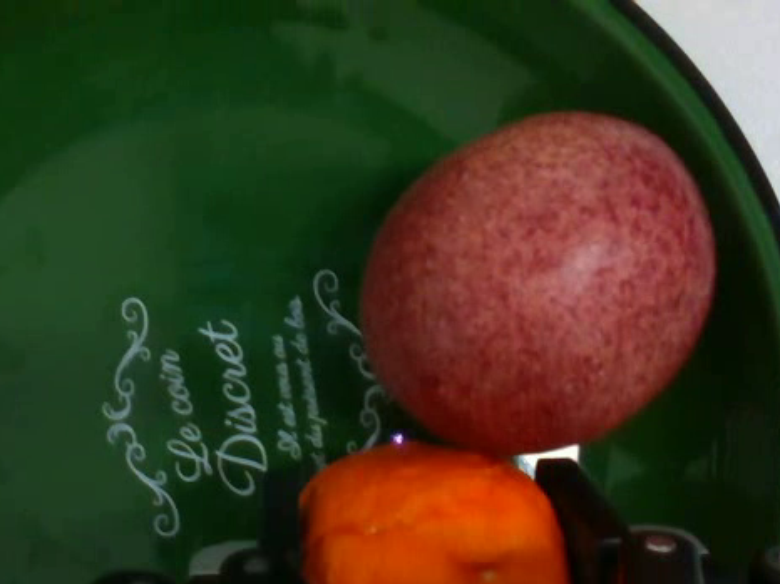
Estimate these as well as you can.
[request] If the camera rolled a half turn around its lens axis, which side of the image would the speckled red fruit at (x=536, y=297) be on, left or right?
[reply] left
[request] If you push the speckled red fruit at (x=536, y=297) toward the centre of the photo, on which side of it are you, left or right?
[reply] right
